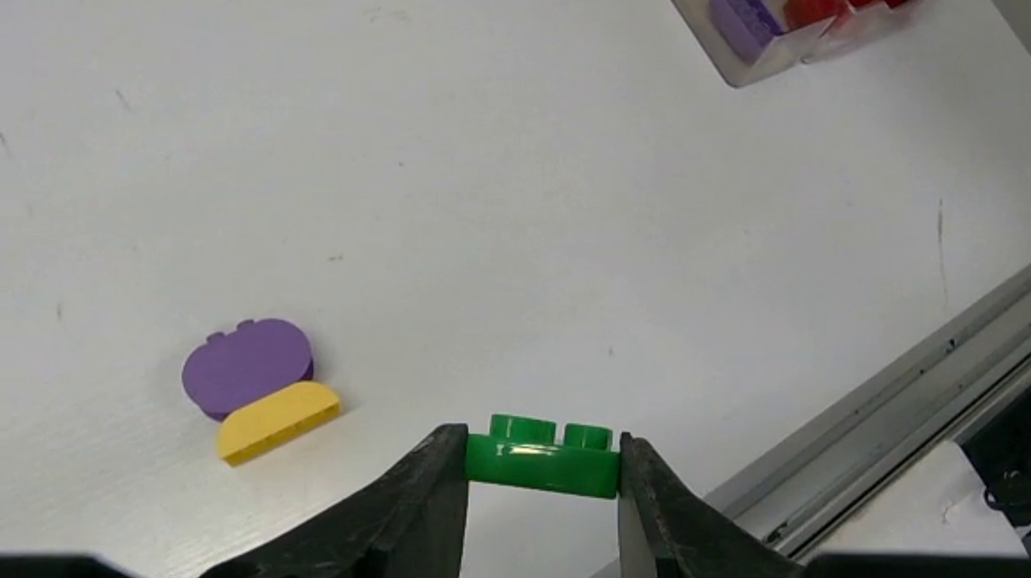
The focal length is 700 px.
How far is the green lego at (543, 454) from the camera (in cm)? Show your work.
Real size: about 1.4 cm
Edges: (539, 488), (547, 421)
Size in the image = sqrt((547 - 539)^2 + (488 - 421)^2) = 67 px
Depth = focal length * real size / size in the image = 700 * 1.4 / 67 = 14.6 cm
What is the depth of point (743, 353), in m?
0.479
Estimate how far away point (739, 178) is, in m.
0.518
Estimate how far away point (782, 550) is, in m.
0.460
